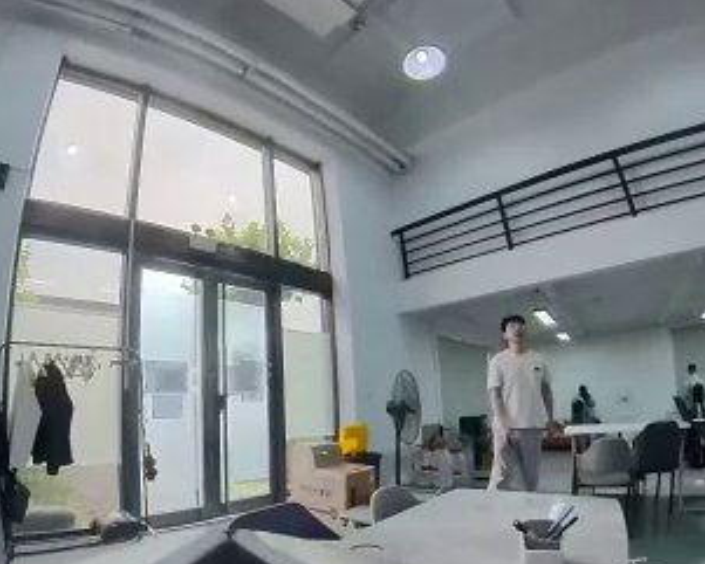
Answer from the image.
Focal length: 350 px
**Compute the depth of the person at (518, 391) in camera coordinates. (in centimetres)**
285.3 centimetres.

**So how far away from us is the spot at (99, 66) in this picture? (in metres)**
2.811 metres.

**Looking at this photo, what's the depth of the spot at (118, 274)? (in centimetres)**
251.4 centimetres.

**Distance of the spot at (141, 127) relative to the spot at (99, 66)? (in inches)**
32.4 inches.

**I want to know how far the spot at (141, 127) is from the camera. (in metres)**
3.077 metres.

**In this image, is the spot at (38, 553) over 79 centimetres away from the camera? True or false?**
True.

